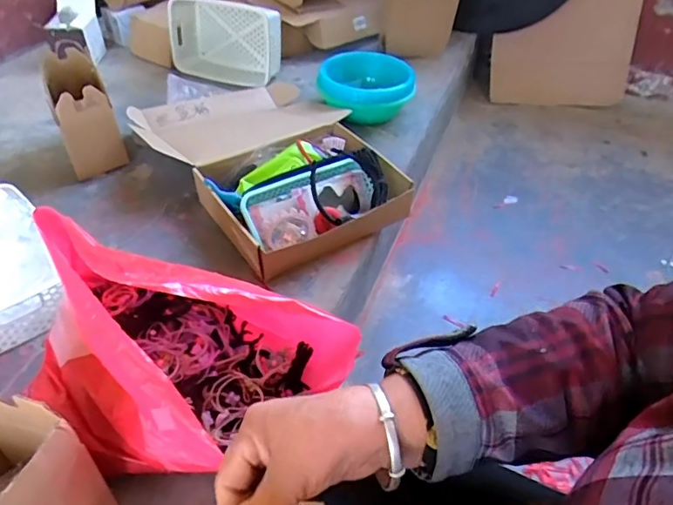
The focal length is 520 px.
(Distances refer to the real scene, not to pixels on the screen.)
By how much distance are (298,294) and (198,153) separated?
511 millimetres

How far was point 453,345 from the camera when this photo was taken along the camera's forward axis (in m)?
0.34

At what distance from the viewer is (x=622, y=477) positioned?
0.817 feet

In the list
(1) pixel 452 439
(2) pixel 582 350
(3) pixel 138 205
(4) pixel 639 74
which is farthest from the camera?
(4) pixel 639 74

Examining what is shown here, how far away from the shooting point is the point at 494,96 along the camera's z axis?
6.675 ft

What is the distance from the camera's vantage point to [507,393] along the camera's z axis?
0.31 m

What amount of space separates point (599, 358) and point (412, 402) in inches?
5.02

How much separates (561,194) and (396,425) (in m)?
1.27

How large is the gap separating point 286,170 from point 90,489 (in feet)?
2.11

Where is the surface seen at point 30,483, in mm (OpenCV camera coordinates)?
(-251, 190, 425)

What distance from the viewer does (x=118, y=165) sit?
3.656ft

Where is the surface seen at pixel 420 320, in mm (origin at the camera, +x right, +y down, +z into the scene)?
(178, 145, 1097)

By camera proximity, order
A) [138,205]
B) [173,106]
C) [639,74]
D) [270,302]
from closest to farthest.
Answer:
[270,302], [138,205], [173,106], [639,74]

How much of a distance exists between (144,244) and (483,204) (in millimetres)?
863

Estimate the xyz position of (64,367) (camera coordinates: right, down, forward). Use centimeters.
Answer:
(-33.0, 14.0, 62.9)

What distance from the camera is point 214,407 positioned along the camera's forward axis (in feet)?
1.99

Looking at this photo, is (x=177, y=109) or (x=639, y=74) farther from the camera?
(x=639, y=74)

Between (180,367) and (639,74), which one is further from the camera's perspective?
(639,74)

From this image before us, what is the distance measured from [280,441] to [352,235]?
0.65 meters

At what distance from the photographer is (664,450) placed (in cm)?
24.1

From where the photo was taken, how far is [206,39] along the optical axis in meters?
1.53

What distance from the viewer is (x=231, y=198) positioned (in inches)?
36.47
